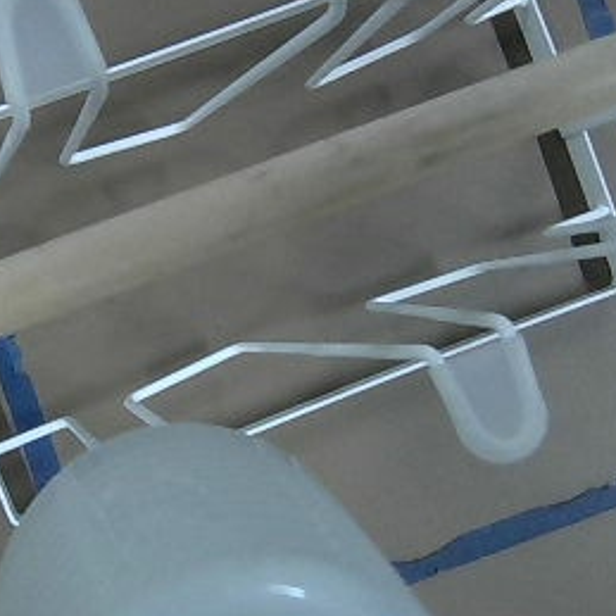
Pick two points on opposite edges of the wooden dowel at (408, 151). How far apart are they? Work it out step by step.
True size ≈ 1.2 cm
Opposite edges: (395, 115), (418, 177)
Size in the image = √((418 − 395)² + (177 − 115)²) = 66 px
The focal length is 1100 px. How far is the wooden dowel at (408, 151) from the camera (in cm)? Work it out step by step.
Distance from the camera = focal length × true size / size in the image = 1100 × 1.2 / 66 = 20.0 cm
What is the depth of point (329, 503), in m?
0.18
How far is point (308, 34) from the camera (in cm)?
37.3
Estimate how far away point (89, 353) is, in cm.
37.2
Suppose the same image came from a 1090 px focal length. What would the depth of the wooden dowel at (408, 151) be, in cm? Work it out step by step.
Distance from the camera = focal length × true size / size in the image = 1090 × 1.2 / 66 = 19.8 cm
